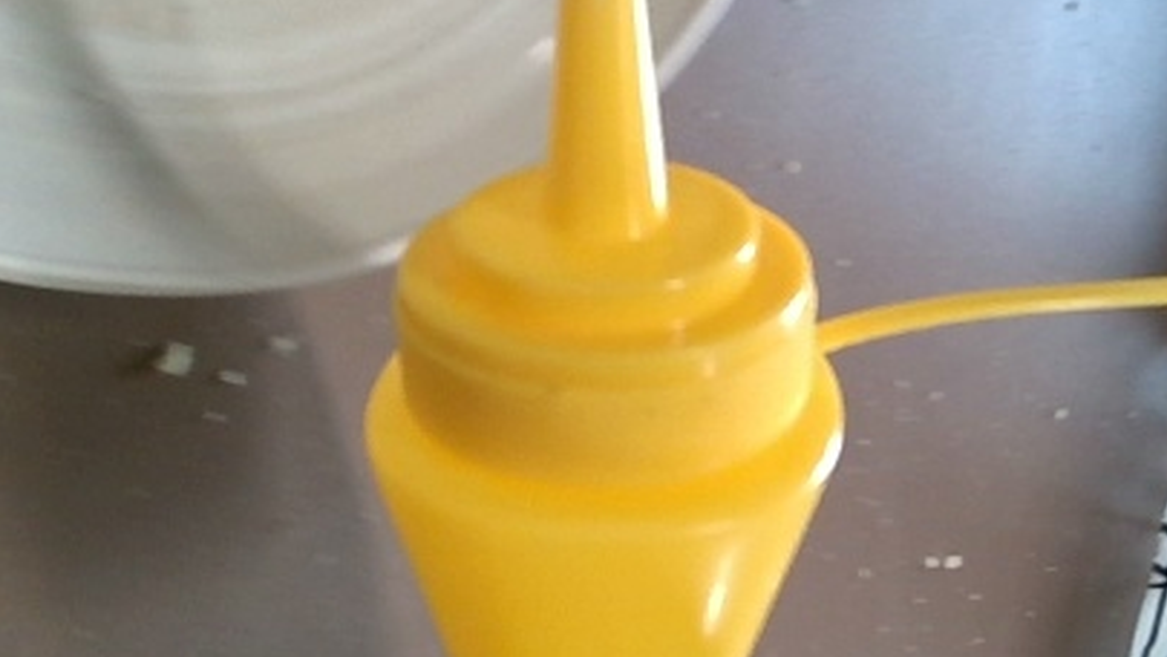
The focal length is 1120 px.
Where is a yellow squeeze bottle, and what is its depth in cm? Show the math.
Location: (606, 407)
Opposite edges: (371, 398), (797, 544)
Size in the image = sqrt((797 - 371)^2 + (544 - 398)^2) = 450 px
Real size ≈ 4.2 cm
Depth = focal length * real size / size in the image = 1120 * 4.2 / 450 = 10.5 cm
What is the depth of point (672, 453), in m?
0.099
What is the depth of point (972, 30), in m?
0.299
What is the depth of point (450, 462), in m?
0.098
